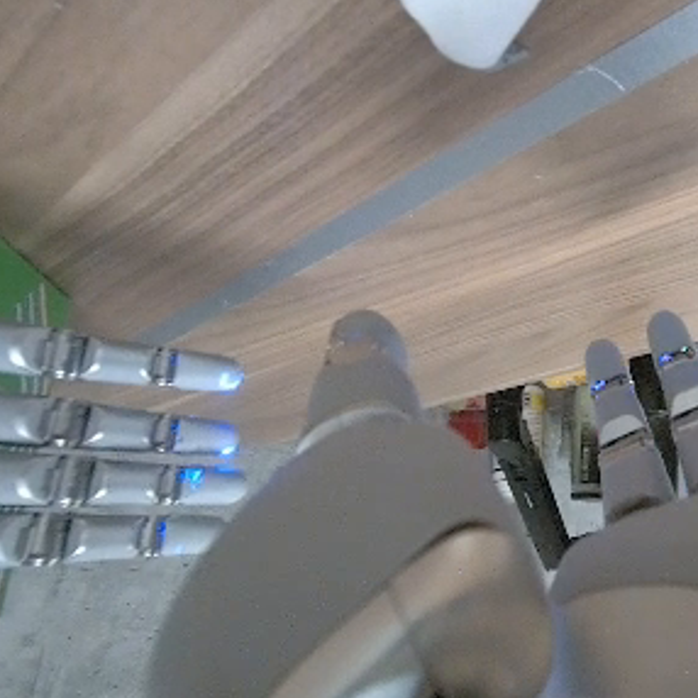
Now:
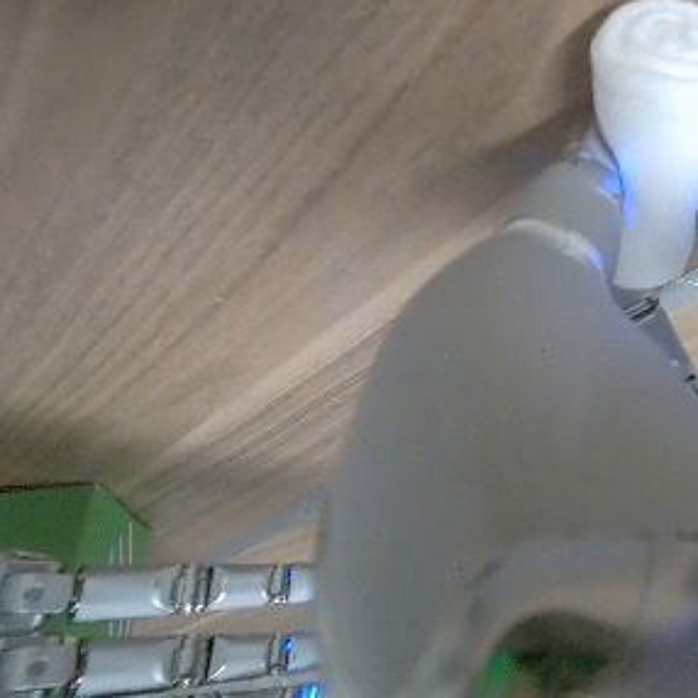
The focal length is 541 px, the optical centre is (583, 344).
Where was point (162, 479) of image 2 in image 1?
[64, 238]
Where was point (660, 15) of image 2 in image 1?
out of view
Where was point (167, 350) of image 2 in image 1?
[17, 67]
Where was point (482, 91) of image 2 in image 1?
out of view
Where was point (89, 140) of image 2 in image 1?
out of view
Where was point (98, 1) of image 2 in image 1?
out of view
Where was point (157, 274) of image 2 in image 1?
out of view
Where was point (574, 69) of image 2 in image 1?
out of view
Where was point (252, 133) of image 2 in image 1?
out of view
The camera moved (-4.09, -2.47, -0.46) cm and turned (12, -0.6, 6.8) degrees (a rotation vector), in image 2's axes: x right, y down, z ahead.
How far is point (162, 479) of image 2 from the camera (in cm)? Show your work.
Same point in image 1: (64, 238)
Lens distortion: small, but non-square pixels can throw off triangulation
Depth by eye ≈ 27.6 cm
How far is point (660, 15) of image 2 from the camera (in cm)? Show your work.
Same point in image 1: out of view, so can't triangulate
Depth by eye ≈ 11.5 cm
